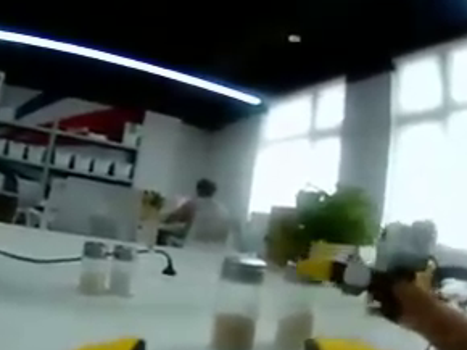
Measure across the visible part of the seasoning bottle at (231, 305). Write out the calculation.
True size ≈ 5.6 cm
Opposite edges: (215, 303), (260, 310)
Size in pixels = √((260 − 215)² + (310 − 303)²) = 46 px
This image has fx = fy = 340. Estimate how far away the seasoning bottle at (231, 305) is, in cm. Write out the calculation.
Depth = focal length × true size / size in pixels = 340 × 5.6 / 46 = 41.4 cm
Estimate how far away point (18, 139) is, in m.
4.540
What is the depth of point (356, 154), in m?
3.244
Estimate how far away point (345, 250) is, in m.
1.159
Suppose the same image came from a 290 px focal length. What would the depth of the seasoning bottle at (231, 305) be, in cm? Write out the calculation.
Depth = focal length × true size / size in pixels = 290 × 5.6 / 46 = 35.3 cm
